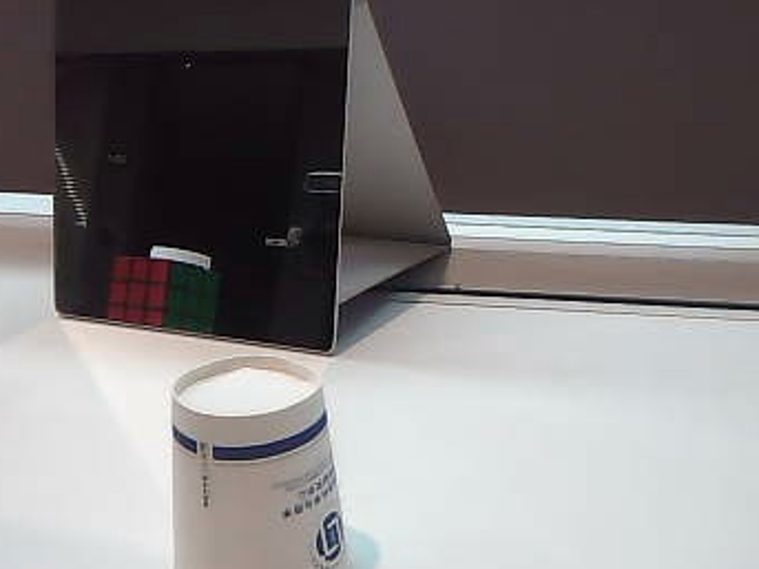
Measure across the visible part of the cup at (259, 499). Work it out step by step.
True size ≈ 5.8 cm
Edge pixels: (173, 499), (337, 499)
Apparent size = 337 − 173 = 164 px
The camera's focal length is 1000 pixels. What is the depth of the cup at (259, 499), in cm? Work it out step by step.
Distance = focal length × true size ÷ apparent size = 1000 × 5.8 ÷ 164 = 35.4 cm
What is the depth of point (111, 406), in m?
0.533
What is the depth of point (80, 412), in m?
0.524
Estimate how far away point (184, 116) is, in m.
0.599
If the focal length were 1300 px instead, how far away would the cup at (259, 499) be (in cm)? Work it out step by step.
Distance = focal length × true size ÷ apparent size = 1300 × 5.8 ÷ 164 = 46.0 cm
